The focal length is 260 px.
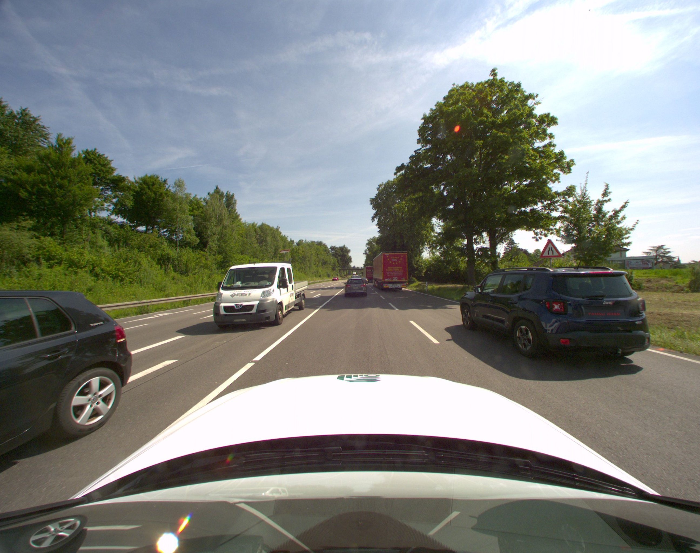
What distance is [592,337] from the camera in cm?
372

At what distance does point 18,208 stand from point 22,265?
597 centimetres

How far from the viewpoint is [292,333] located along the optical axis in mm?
7099

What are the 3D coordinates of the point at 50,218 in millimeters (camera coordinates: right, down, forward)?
(-28037, -5126, 24100)

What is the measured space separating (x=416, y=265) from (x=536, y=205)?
1022 inches

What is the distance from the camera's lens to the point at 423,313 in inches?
415

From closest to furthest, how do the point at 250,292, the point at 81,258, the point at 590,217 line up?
1. the point at 250,292
2. the point at 590,217
3. the point at 81,258

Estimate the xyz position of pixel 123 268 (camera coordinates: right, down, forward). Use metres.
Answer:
(-19.66, -0.54, 22.22)

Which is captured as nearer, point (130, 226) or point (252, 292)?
point (252, 292)

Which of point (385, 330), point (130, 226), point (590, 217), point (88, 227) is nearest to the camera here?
point (385, 330)

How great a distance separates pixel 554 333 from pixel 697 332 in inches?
181

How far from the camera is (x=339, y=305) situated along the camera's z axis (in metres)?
14.1

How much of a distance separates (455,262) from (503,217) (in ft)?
59.5

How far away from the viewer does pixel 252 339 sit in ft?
21.7

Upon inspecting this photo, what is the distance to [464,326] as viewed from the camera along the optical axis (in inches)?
306

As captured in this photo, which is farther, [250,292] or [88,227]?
[88,227]

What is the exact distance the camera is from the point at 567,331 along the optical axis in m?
3.84

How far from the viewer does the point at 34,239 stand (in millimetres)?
18014

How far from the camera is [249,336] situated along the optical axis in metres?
6.95

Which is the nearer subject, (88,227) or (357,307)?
(357,307)

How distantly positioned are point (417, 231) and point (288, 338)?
125ft

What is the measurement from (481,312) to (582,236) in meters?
12.5

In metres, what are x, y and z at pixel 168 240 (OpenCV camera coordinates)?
(-29.07, -5.25, 40.81)
